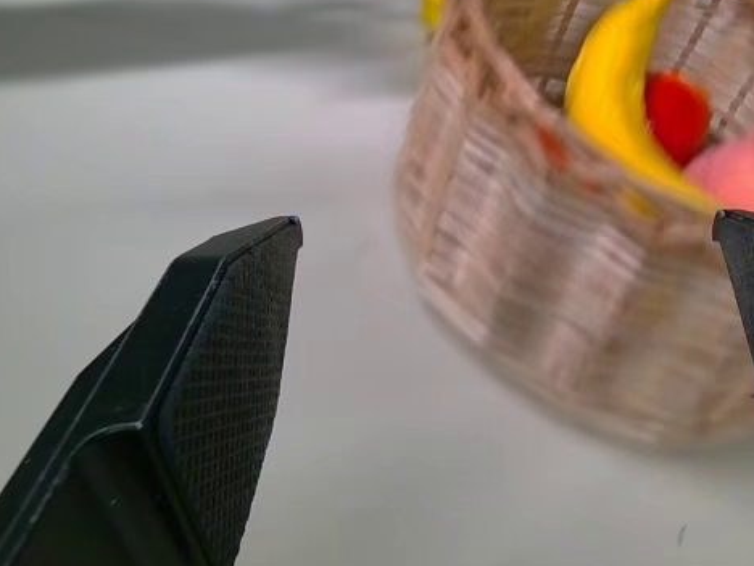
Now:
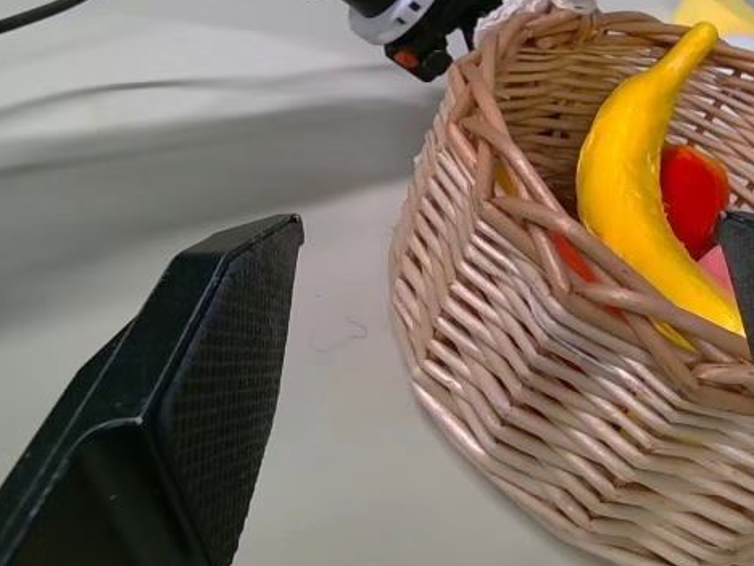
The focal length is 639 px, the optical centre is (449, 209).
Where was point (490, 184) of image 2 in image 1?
[481, 84]
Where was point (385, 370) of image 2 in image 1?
[397, 270]
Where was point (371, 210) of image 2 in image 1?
[379, 137]
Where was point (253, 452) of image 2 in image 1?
on the gripper
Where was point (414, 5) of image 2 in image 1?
moved
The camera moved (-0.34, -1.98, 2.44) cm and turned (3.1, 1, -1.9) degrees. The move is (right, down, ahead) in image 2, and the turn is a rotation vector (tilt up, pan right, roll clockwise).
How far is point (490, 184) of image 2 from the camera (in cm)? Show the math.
Same point in image 1: (481, 84)
Lens distortion: small
With the camera's turn undone = (481, 84) rotated by (-3.1, -1, 1.9) degrees = (473, 121)
Parallax in y = 121 - 184 = -63 px
Pixels from centre = 121 - 209 = -88 px
Depth = (focal length * move down - pixels from centre * move ahead) / parallax = (639 * (-1.98) - (-88) * 2.44) / (-63) = (-1265.22 - (-214.72)) / (-63) = -1050.5 / (-63) = 16.7 cm
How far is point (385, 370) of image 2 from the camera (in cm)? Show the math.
Same point in image 1: (397, 270)
Lens distortion: small
With the camera's turn undone = (397, 270) rotated by (-3.1, -1, 1.9) degrees = (383, 303)
Parallax in y = 303 - 370 = -67 px
Pixels from centre = 303 - 209 = 94 px
Depth = (focal length * move down - pixels from centre * move ahead) / parallax = (639 * (-1.98) - 94 * 2.44) / (-67) = (-1265.22 - 229.36) / (-67) = -1494.58 / (-67) = 22.3 cm
